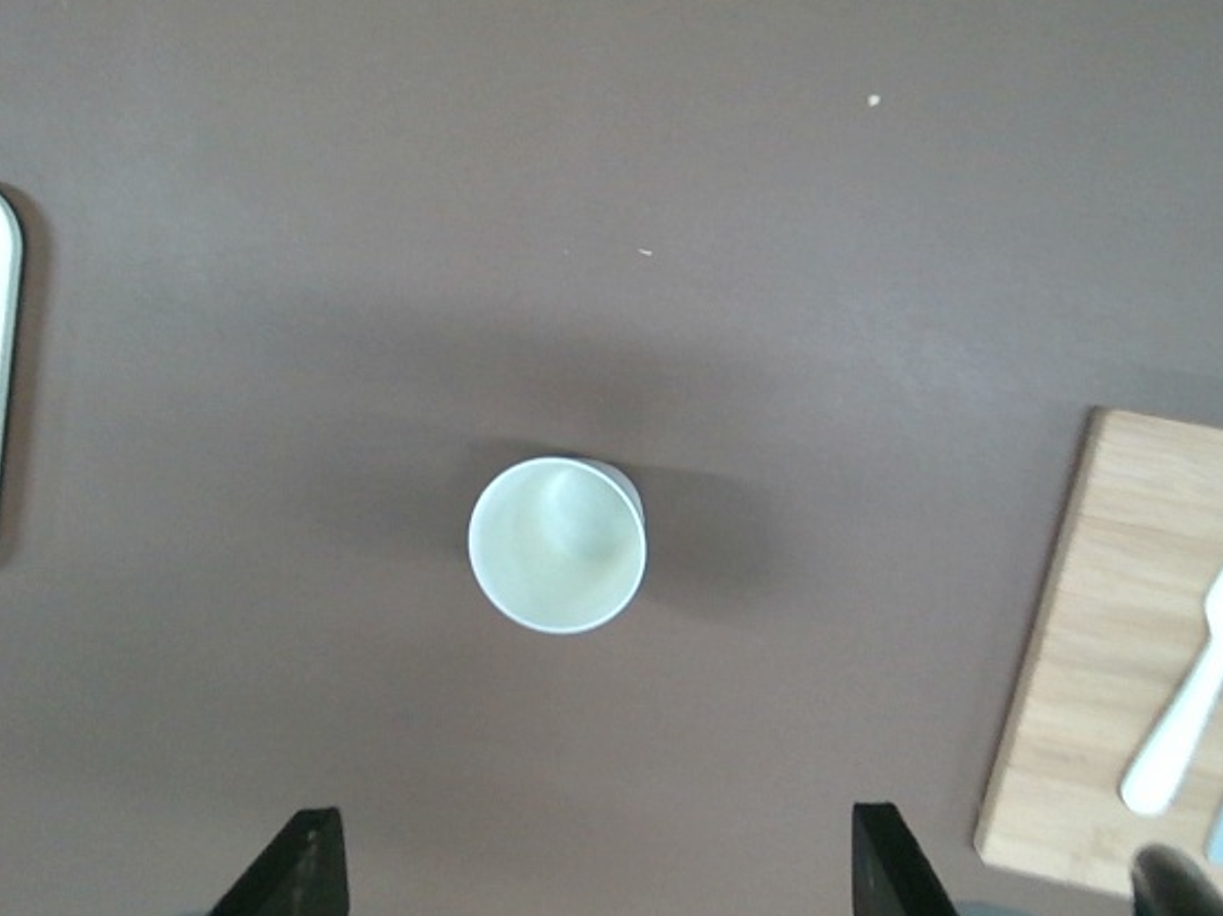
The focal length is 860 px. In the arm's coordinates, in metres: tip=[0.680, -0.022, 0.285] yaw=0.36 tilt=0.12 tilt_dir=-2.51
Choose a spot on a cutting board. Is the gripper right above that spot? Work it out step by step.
Cutting board: pixel (1170, 494)
Going straight down, the gripper lands at: (692, 538)
Gap right in the image ≈ 0.226 m
Gap up in the image ≈ 0.025 m
Image right, in the arm's axes = (cos(yaw), sin(yaw)) = (cos(0.36), sin(0.36)) = (0.936, 0.352)
Image up, in the arm's axes = (-sin(yaw), cos(yaw)) = (-0.352, 0.936)
Move = gap right · image right + gap up · image up = 0.226 · (0.936, 0.352) + 0.025 · (-0.352, 0.936) = (0.203, 0.103) m
New position = tip + move = (0.680, -0.022) + (0.203, 0.103) = (0.883, 0.081) m
Length of the move = √(0.203² + 0.103²) = 0.228 m
Lined up (within 0.02 m)? 0.228 ≥ 0.02, so no
